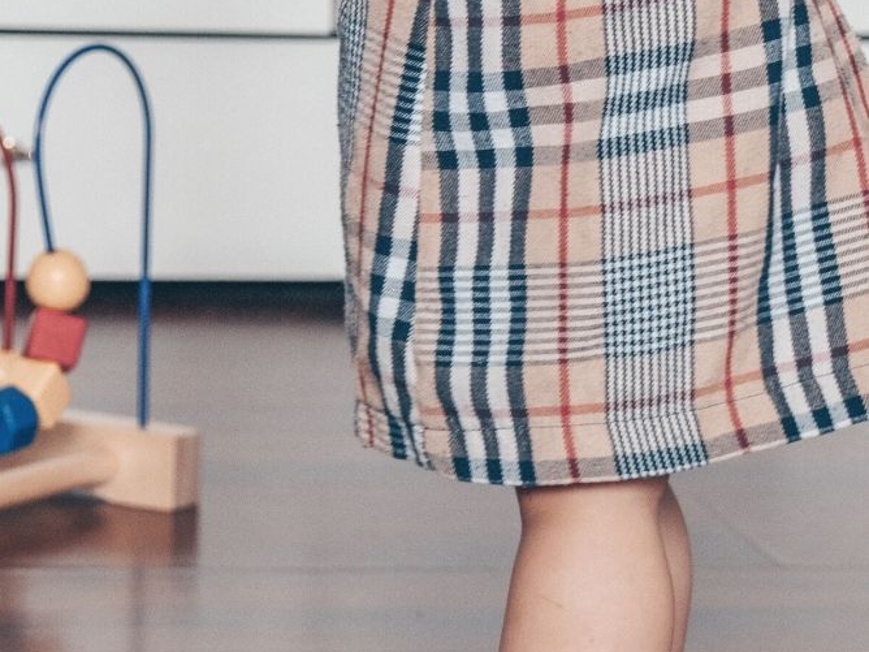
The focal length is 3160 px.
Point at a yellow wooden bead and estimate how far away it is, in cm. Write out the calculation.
Position in the image: (43, 388)
Edges: (26, 357), (59, 419)
Size in pixels = sqrt((59 - 26)^2 + (419 - 357)^2) = 70 px
Physical size ≈ 3.6 cm
Distance from the camera = focal length * physical size / size in pixels = 3160 * 3.6 / 70 = 162.5 cm
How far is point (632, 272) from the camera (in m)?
1.063
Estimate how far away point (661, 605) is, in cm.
107.8
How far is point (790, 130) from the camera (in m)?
1.067
